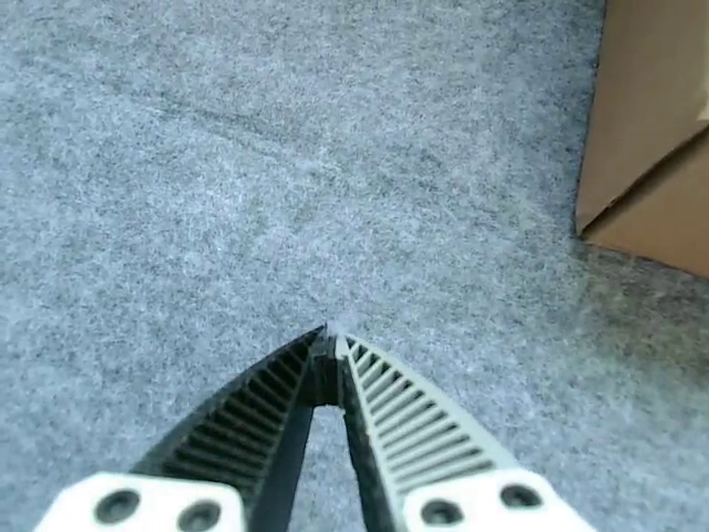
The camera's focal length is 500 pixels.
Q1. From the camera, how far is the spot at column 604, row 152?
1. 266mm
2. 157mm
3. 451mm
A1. 2

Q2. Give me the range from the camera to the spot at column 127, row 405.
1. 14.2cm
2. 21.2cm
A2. 1

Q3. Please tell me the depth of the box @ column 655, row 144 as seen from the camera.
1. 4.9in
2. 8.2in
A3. 1

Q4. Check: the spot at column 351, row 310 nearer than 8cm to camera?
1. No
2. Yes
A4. 1

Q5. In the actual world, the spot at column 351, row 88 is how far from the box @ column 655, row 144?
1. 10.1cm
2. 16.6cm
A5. 1

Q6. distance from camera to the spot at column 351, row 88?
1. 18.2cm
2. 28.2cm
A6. 1

